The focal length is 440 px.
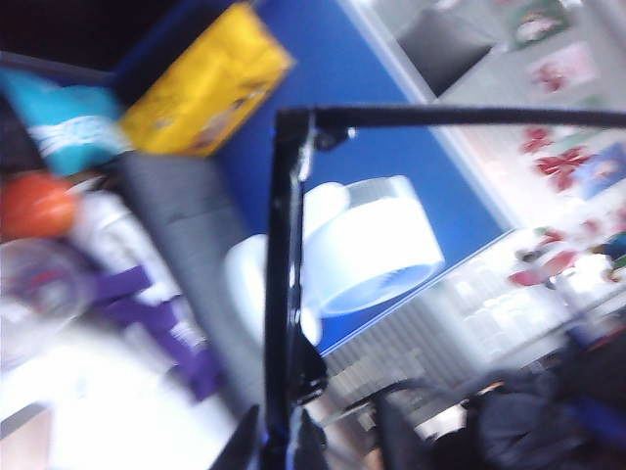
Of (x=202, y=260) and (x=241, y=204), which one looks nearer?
(x=202, y=260)

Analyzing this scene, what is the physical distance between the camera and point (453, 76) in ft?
2.707

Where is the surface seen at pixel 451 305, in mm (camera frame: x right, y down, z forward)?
(552, 292, 1888)

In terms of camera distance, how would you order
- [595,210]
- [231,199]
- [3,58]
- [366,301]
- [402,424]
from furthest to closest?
[595,210], [402,424], [231,199], [366,301], [3,58]

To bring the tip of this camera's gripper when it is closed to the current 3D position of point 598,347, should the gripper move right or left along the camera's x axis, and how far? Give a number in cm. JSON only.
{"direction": "right", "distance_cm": 13.9}

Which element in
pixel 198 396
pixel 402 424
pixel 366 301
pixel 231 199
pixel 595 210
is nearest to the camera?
pixel 198 396

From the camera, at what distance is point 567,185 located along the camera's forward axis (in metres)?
1.794

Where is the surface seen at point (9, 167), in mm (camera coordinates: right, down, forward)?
(-345, -76, 493)

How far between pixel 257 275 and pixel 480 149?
58.26 inches

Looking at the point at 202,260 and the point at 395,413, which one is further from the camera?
the point at 395,413

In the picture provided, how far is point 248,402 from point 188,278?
17.7 cm

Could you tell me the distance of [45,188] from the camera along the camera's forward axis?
459mm

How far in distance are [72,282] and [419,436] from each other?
5.001 ft

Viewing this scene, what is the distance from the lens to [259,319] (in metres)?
0.629

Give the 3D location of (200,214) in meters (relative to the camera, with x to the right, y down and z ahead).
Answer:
(-0.181, -0.032, 0.664)

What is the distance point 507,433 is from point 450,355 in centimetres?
55.8

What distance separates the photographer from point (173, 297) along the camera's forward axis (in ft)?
1.798

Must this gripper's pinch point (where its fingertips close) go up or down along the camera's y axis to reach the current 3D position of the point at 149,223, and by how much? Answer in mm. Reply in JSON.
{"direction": "up", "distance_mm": 54}

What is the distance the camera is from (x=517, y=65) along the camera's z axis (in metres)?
1.855

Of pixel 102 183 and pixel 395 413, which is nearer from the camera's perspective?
pixel 102 183

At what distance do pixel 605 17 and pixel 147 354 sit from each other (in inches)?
80.84

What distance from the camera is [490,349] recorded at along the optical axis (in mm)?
1862

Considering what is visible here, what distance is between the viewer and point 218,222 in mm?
711

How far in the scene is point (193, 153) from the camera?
75.5cm

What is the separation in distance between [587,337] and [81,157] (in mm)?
584

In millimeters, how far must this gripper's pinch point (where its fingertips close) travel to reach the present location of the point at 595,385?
176

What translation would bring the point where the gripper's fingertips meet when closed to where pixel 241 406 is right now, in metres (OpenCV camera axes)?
(-0.094, 0.181, 0.477)
